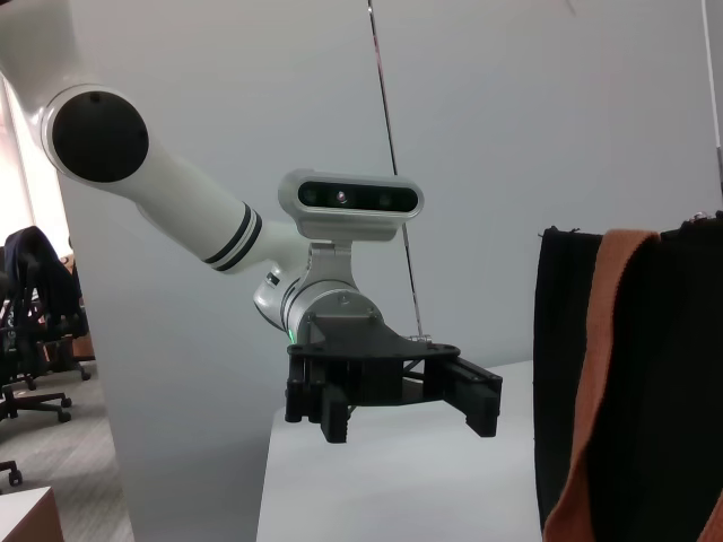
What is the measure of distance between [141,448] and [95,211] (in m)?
0.29

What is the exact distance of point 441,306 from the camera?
856 millimetres

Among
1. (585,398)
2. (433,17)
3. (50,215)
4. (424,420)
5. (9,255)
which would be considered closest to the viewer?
(585,398)

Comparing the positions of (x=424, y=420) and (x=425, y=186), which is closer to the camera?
(x=424, y=420)

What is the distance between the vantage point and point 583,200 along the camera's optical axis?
0.86 m

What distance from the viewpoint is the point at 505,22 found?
0.83 m

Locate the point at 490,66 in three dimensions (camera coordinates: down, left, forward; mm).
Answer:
(-250, -147, 833)

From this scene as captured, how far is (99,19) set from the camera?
779 mm

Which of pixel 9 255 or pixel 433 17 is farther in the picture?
pixel 9 255

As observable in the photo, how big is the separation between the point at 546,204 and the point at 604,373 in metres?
0.59

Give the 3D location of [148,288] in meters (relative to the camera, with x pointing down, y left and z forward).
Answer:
(0.019, 0.260, 0.809)

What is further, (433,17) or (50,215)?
(50,215)

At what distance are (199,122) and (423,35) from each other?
0.28 m

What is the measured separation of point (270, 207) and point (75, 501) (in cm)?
210.2

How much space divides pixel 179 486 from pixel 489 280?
45.6 cm

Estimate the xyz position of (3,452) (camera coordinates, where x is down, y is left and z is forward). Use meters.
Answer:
(0.825, 1.674, 3.165)

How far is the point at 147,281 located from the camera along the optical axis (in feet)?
2.65

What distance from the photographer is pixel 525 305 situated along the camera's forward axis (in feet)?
2.85

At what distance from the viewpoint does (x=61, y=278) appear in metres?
3.65

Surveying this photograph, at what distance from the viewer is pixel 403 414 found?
2.385 feet

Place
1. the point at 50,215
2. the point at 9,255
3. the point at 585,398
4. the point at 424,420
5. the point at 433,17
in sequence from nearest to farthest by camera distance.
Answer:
1. the point at 585,398
2. the point at 424,420
3. the point at 433,17
4. the point at 9,255
5. the point at 50,215

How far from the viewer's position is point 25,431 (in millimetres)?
3425

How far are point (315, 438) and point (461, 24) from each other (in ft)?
1.68
